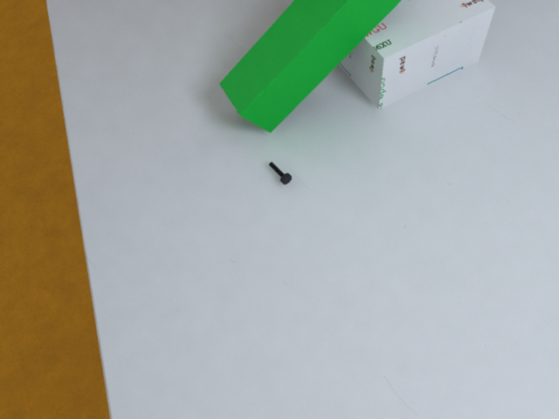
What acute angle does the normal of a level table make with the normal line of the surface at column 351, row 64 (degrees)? 90
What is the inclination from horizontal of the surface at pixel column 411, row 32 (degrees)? 0
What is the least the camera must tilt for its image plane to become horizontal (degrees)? 31
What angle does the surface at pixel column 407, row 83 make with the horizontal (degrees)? 90
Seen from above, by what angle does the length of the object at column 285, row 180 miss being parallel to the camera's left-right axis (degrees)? 52
